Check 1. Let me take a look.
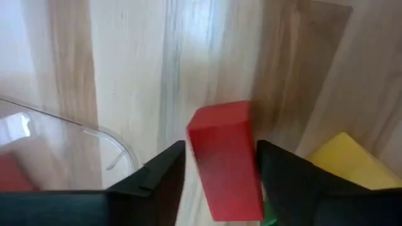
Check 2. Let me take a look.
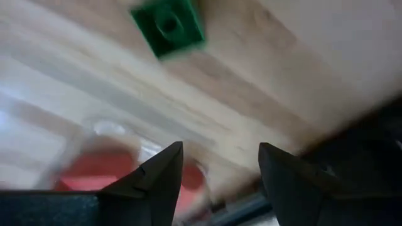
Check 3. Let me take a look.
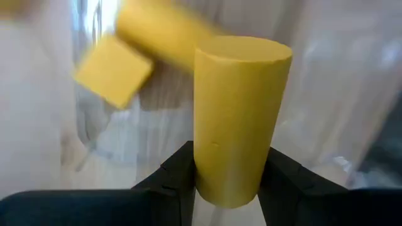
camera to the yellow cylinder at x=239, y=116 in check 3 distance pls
approx. 6.2 centimetres

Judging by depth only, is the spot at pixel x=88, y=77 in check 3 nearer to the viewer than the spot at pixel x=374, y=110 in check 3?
yes

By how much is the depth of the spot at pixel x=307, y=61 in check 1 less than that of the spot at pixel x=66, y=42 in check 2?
3.7 centimetres

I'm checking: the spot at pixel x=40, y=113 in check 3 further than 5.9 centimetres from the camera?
yes

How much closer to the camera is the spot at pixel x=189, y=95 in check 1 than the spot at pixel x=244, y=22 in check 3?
3.3 centimetres

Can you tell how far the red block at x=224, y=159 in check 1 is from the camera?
approx. 9.4 centimetres

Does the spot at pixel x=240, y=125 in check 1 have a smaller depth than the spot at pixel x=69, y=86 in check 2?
yes

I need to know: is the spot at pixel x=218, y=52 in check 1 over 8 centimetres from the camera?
yes

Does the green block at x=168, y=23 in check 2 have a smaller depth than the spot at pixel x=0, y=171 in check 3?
yes

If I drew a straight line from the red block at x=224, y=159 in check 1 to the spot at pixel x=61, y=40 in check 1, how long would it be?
approx. 11.2 centimetres

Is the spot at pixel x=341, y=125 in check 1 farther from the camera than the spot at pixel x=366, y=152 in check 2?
no

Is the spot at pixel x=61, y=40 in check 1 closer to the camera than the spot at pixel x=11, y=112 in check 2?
yes

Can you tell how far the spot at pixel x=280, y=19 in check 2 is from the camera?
approx. 12.5 centimetres

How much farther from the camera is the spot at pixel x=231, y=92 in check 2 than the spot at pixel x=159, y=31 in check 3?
5.8 centimetres

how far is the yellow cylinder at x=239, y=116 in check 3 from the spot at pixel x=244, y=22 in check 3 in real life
approx. 11.3 centimetres

